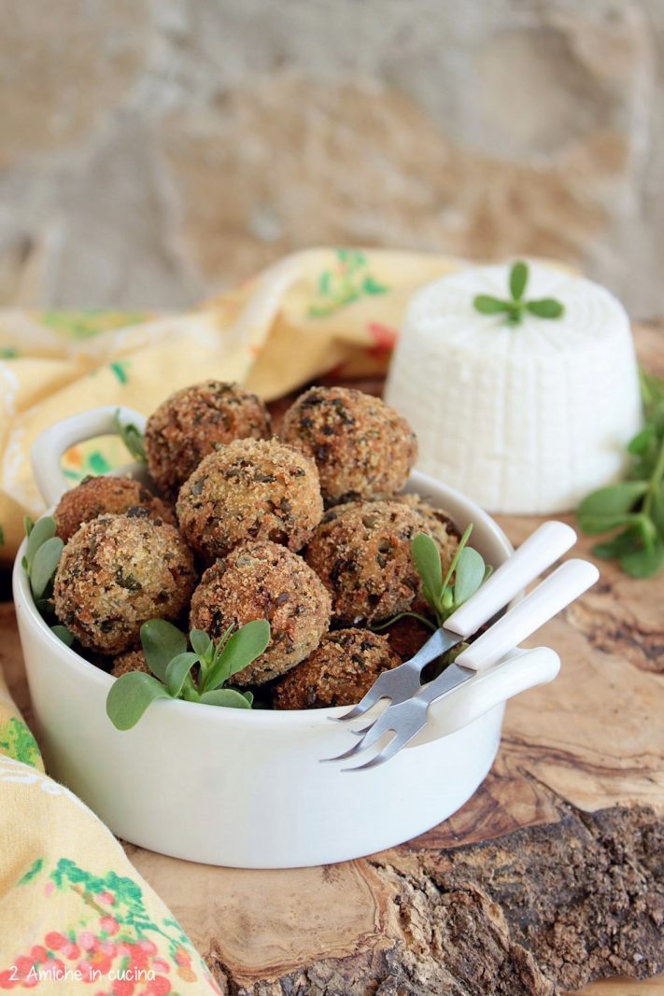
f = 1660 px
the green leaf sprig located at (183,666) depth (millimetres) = 482
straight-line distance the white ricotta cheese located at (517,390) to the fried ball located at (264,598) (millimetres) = 255
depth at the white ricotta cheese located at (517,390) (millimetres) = 719
